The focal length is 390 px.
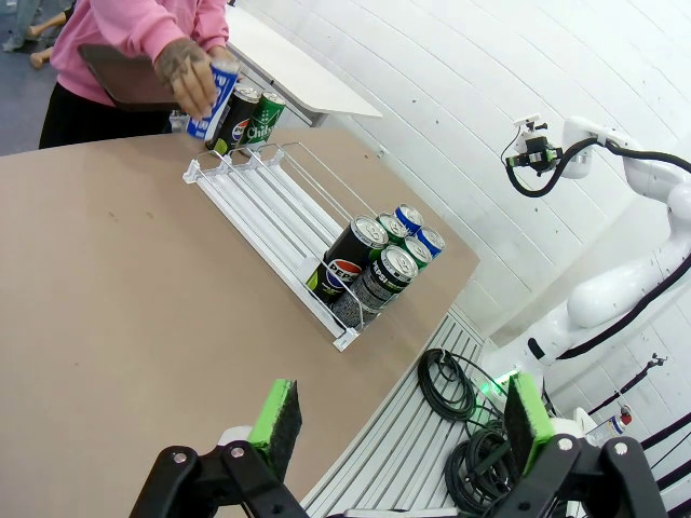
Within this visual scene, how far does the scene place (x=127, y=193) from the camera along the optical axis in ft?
1.646

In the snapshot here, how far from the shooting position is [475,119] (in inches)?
70.03

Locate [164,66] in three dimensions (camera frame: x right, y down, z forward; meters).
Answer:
(-0.294, -0.322, 0.535)

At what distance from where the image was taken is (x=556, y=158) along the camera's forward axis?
33.16 inches

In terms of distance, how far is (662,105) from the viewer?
4.151ft

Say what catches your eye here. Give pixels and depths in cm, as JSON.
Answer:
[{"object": "white three-lane rack", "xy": [259, 199], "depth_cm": 66.6}, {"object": "blue can", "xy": [225, 82], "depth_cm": 59.0}]

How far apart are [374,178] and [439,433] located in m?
0.664

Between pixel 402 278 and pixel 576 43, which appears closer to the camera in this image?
pixel 402 278

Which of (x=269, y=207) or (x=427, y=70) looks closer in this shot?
(x=269, y=207)

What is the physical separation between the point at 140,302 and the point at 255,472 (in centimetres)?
38.7

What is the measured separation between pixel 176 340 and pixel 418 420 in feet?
1.735

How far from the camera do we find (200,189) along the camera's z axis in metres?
0.601

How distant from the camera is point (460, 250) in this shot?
1.045 meters

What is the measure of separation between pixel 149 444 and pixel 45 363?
0.431 feet

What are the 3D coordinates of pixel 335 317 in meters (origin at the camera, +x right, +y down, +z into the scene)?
(-0.014, 0.077, 0.554)

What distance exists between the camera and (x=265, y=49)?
1.412 metres

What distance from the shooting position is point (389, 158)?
2.092 metres

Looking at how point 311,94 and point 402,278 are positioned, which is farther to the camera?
point 311,94
